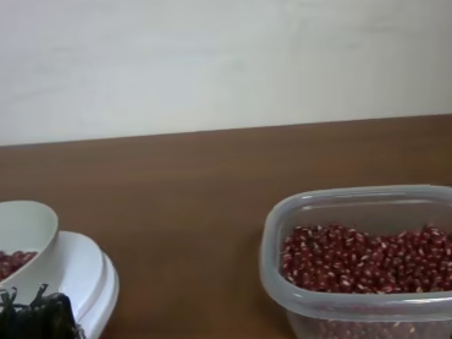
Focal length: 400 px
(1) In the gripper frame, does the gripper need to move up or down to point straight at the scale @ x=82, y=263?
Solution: Move the gripper down.
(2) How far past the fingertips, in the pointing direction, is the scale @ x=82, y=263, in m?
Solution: Approximately 0.190 m.
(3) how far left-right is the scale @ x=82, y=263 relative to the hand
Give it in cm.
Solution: Close to 15.5 cm left.
